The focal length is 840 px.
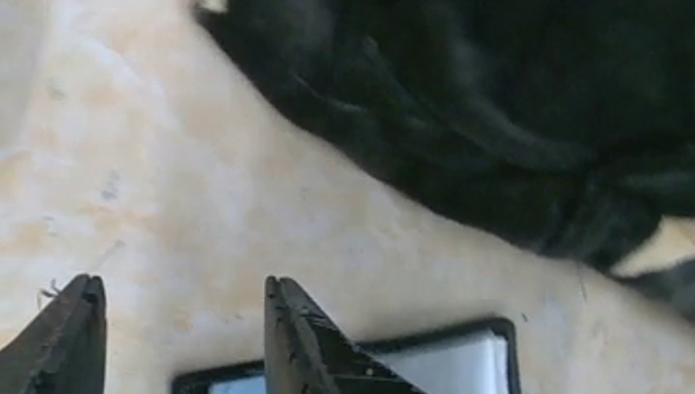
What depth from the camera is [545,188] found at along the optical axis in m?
0.318

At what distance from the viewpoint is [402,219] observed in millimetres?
352

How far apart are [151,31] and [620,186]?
175 millimetres

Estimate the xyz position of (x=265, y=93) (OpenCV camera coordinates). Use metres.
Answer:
(-0.031, -0.039, 0.312)

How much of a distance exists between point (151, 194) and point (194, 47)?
5.7 centimetres

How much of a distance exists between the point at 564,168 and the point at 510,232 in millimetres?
29

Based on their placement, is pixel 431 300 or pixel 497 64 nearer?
pixel 497 64

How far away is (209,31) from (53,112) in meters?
0.067

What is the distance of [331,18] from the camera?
12.40 inches

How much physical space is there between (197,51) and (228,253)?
76mm

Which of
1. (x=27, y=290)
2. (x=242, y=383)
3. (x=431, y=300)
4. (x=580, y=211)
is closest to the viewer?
(x=27, y=290)

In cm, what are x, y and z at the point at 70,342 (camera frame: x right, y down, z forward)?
(-3.7, 1.9, 10.6)

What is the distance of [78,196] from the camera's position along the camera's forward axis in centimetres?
27.5

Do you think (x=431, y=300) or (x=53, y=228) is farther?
(x=431, y=300)

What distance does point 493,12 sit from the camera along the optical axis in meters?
0.286

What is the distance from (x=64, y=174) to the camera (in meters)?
0.273

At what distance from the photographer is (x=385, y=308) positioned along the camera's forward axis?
34.5 centimetres

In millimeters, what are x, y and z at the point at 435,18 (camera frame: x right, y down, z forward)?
(28, -60, 291)

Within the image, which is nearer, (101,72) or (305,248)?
(101,72)

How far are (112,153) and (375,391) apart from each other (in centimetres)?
20.7

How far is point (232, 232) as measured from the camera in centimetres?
30.8

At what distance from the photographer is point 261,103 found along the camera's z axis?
1.043 ft

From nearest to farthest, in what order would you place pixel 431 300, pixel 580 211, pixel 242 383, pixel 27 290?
1. pixel 27 290
2. pixel 242 383
3. pixel 580 211
4. pixel 431 300
